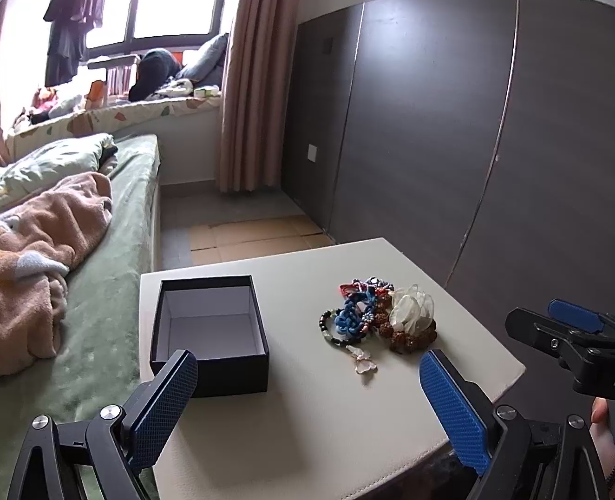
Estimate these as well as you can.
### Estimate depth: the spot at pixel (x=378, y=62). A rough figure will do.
93 cm

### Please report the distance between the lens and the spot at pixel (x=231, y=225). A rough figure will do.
148 cm

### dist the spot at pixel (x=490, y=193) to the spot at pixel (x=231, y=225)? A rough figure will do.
122 cm

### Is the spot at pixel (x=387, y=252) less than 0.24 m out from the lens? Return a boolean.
False

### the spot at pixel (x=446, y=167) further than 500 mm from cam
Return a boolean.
True

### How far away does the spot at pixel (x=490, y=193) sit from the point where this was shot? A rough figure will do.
65 cm

